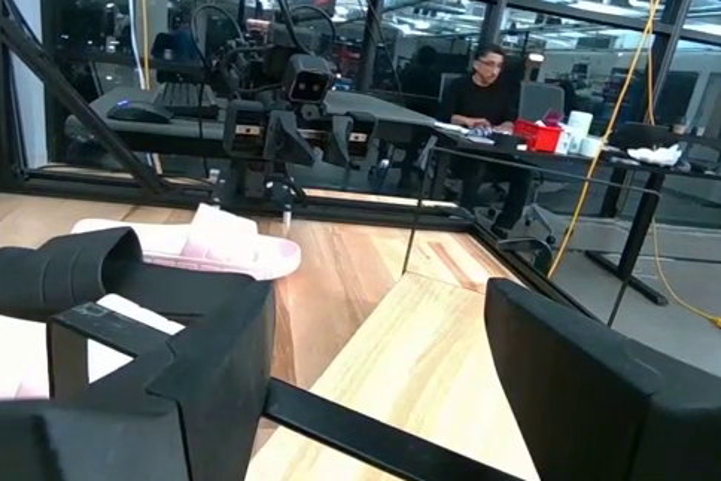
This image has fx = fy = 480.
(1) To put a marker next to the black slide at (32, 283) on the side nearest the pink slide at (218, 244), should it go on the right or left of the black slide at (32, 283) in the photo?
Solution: right
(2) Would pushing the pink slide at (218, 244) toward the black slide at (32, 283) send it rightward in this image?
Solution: no
